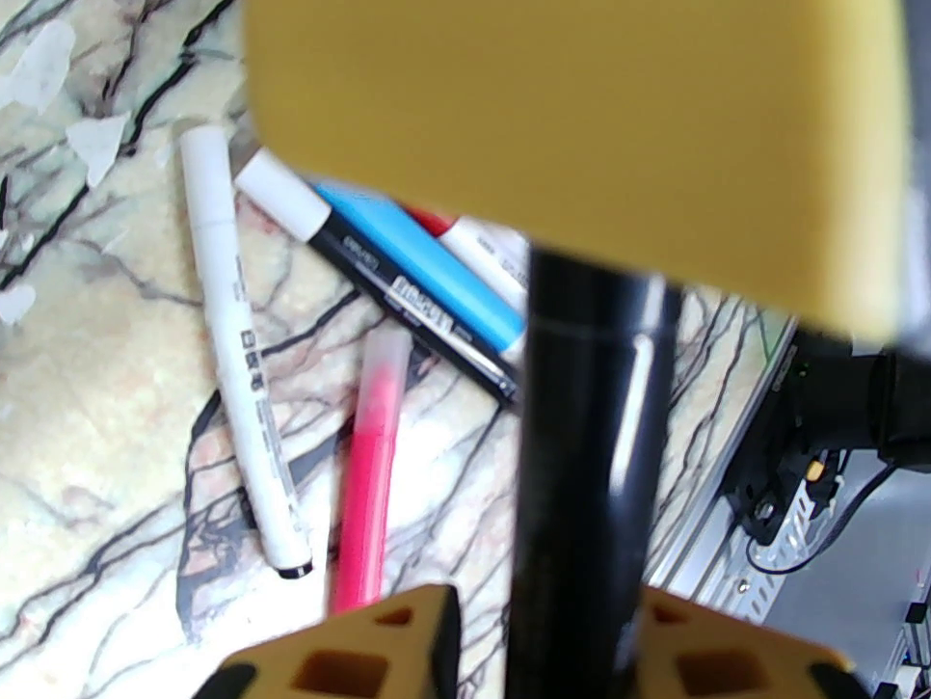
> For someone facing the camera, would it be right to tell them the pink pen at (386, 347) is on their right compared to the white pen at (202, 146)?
No.
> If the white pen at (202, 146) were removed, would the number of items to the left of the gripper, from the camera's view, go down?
Yes.
